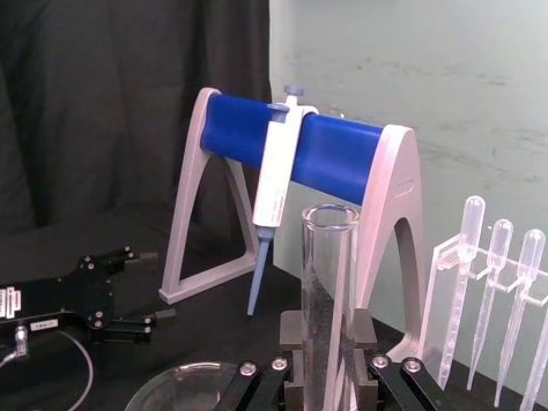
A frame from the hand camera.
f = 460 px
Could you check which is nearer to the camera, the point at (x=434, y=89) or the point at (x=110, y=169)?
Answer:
point at (x=434, y=89)
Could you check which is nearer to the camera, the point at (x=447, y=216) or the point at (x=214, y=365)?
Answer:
point at (x=214, y=365)
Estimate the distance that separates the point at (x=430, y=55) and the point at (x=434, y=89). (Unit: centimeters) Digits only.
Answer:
5.5
